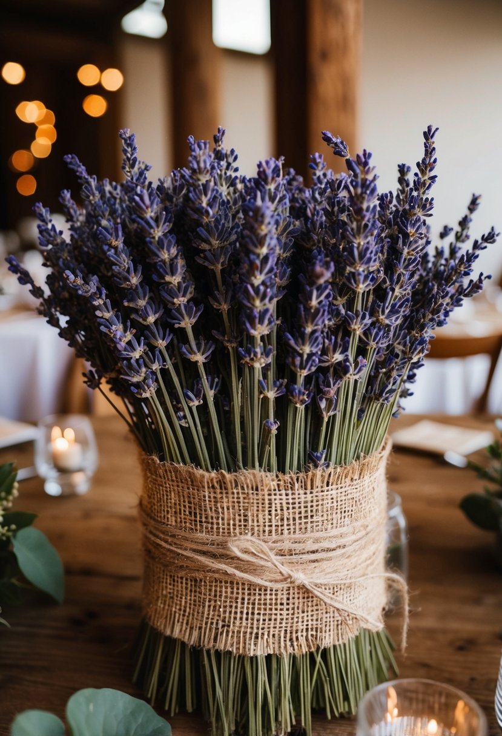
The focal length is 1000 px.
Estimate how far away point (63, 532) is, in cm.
77.3
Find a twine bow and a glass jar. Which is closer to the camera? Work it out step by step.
Twine bow: at (312, 584), depth: about 55.1 cm
Glass jar: at (396, 542), depth: about 67.1 cm
Compare the depths: 55.1 < 67.1
Closer to the camera: twine bow
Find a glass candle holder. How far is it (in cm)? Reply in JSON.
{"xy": [65, 454], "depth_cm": 83.9}
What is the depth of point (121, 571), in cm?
71.9
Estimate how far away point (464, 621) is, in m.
0.653
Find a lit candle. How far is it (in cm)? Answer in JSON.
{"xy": [65, 450], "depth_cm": 84.5}
